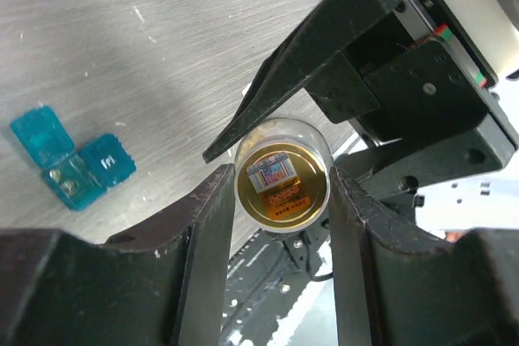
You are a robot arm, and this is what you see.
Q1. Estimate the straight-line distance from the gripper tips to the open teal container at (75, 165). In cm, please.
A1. 19 cm

